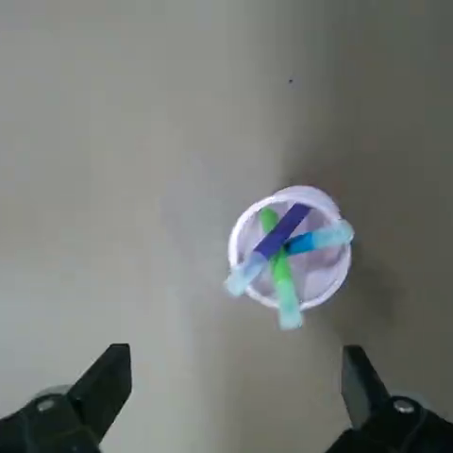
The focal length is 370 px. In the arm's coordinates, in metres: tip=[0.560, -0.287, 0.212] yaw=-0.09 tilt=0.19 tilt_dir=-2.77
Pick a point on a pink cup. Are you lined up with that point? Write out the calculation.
Pink cup: at (243, 226)
Spot straight below the gripper: (282, 256)
Error right in the image: about -0.027 m
Error up in the image: about 0.027 m
Image right, in the arm's axes = (cos(yaw), sin(yaw)) = (cos(-0.09), sin(-0.09)) = (0.996, -0.090)
Image up, in the arm's axes = (-sin(yaw), cos(yaw)) = (0.090, 0.996)
Move = error right * image right + error up * image up = -0.027 * (0.996, -0.090) + 0.027 * (0.090, 0.996) = (-0.024, 0.029) m
Goal = tip + move = (0.560, -0.287) + (-0.024, 0.029) = (0.536, -0.258) m
Length of the move = sqrt((-0.024)^2 + 0.029^2) = 0.038 m
Lined up (within 0.02 m)? 0.038 >= 0.02, so no
